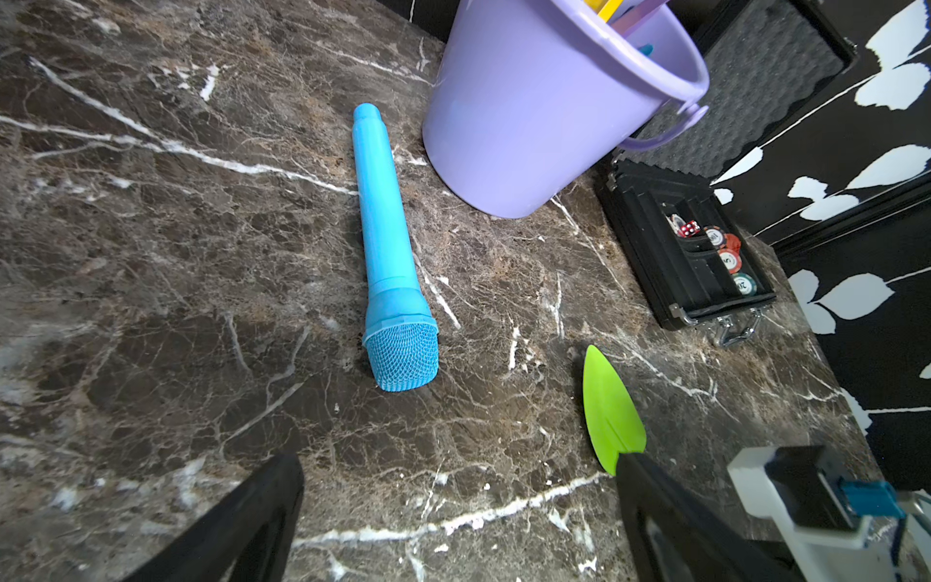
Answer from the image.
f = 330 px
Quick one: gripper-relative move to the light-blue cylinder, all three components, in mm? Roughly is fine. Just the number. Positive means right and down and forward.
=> [-50, -11, 155]
